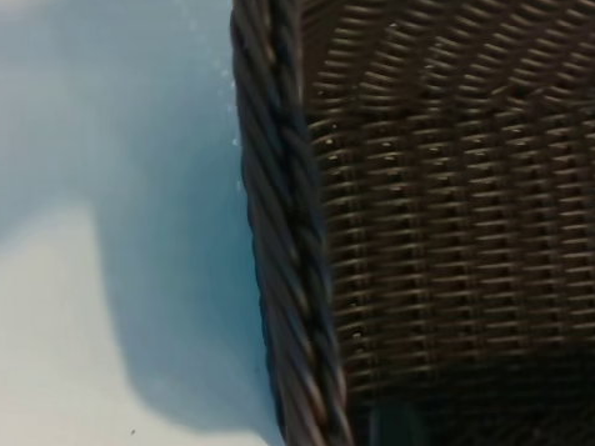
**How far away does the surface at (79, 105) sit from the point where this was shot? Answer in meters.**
0.161

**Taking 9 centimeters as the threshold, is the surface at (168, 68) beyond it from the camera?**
Yes.

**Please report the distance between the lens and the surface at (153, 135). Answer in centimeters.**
16.8

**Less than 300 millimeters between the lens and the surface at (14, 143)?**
Yes.

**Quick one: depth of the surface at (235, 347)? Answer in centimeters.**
17.2

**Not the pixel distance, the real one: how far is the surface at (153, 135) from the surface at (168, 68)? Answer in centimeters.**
1.8

